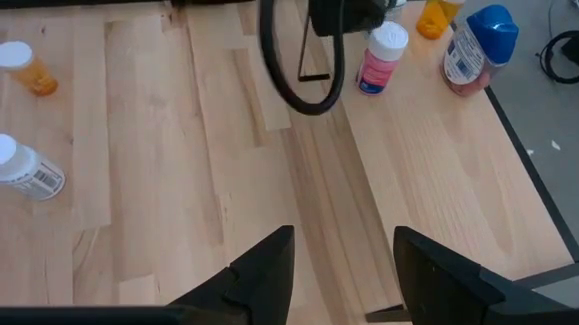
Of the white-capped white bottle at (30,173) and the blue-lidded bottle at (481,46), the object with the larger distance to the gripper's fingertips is the white-capped white bottle.
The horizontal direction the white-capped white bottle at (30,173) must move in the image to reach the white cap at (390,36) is right.
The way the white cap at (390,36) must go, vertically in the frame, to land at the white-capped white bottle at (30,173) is down.
